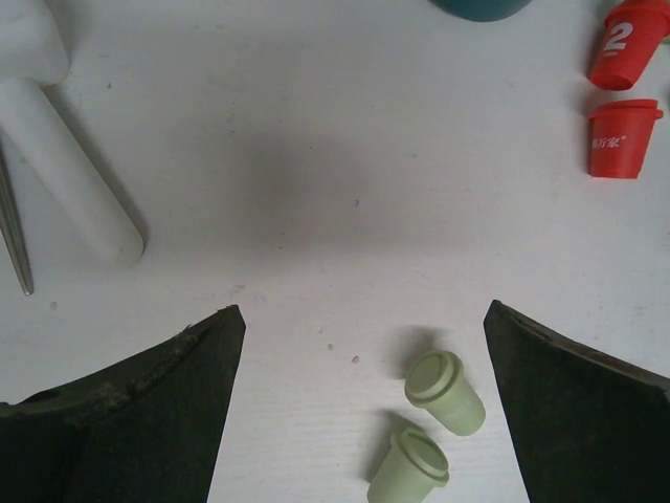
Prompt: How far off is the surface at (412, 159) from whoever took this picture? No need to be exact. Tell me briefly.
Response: In camera coordinates, the surface at (412, 159) has a depth of 24 cm.

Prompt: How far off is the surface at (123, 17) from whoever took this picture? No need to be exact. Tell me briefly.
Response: In camera coordinates, the surface at (123, 17) has a depth of 22 cm.

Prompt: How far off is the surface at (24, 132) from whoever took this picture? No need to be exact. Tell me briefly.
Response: In camera coordinates, the surface at (24, 132) has a depth of 19 cm.

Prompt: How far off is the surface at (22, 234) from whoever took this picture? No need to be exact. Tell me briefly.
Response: In camera coordinates, the surface at (22, 234) has a depth of 21 cm.

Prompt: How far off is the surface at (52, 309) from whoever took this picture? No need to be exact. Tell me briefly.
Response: In camera coordinates, the surface at (52, 309) has a depth of 22 cm.

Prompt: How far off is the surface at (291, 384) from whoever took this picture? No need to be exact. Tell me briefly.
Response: In camera coordinates, the surface at (291, 384) has a depth of 24 cm.

